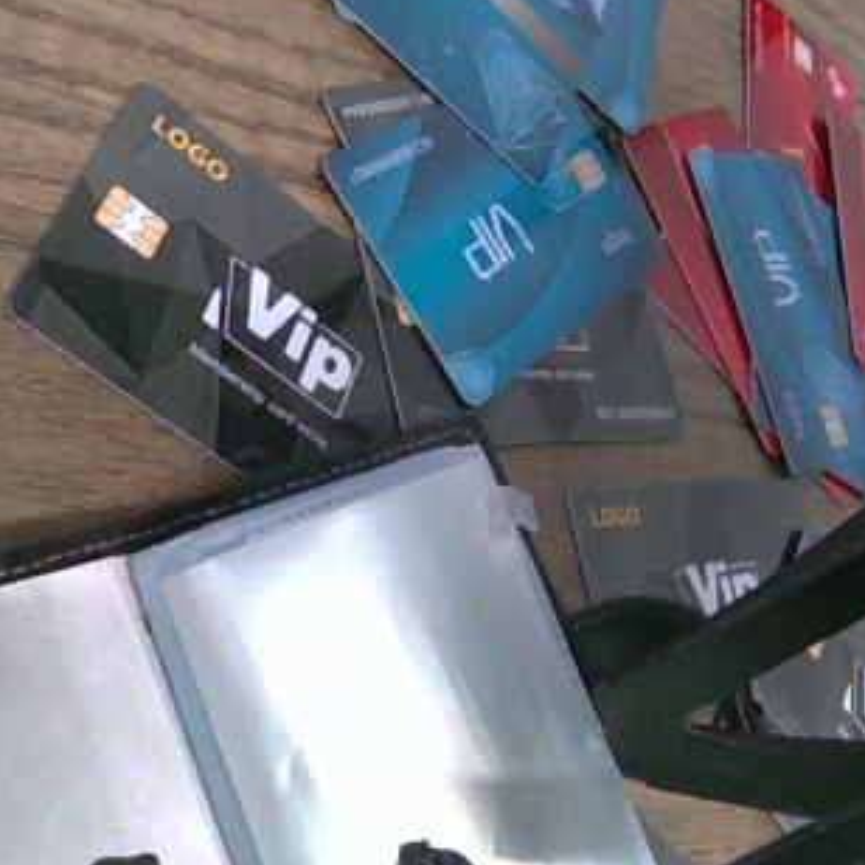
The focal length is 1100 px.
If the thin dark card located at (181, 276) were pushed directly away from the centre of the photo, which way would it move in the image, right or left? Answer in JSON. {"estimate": "left"}
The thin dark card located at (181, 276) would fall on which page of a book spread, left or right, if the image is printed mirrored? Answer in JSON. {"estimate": "right"}
